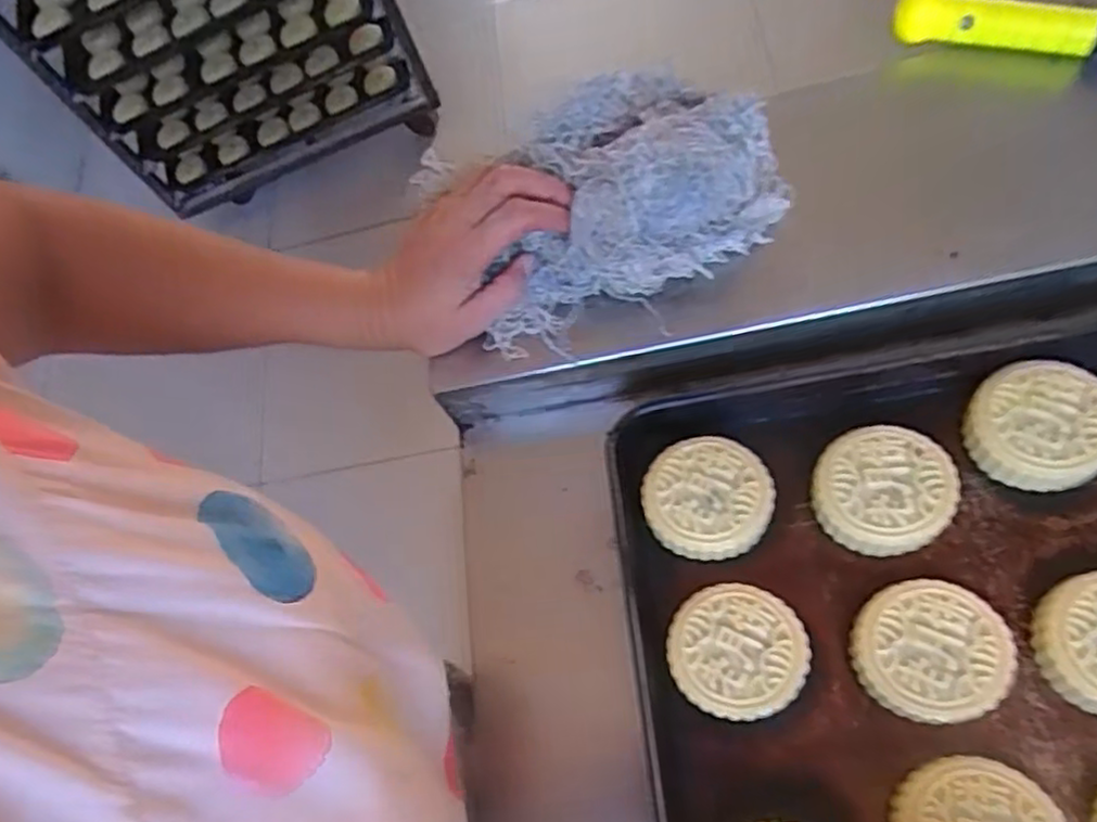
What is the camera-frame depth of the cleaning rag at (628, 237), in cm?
46.0
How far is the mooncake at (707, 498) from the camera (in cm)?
43.1
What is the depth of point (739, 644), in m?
0.39
